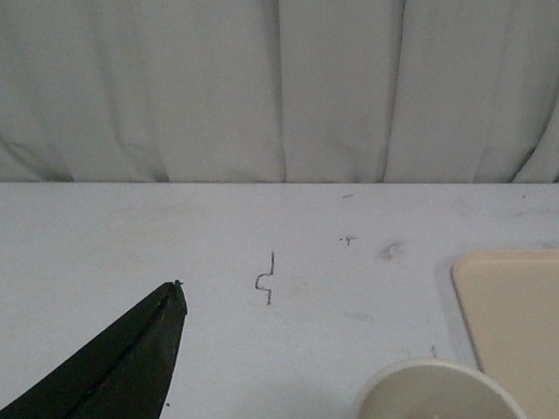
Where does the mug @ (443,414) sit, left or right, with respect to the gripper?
I'd say right.
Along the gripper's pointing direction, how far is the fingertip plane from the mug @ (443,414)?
Close to 11.1cm.
